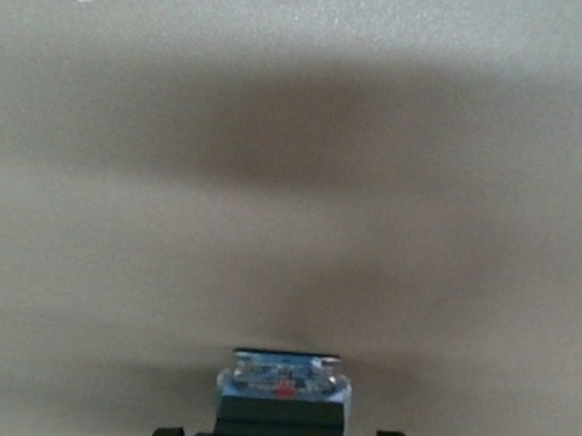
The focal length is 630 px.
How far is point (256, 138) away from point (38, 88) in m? 0.059
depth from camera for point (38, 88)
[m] 0.171
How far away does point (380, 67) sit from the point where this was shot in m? 0.162
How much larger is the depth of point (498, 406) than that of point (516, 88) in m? 0.025
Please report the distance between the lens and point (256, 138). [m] 0.169
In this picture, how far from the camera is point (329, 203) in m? 0.172
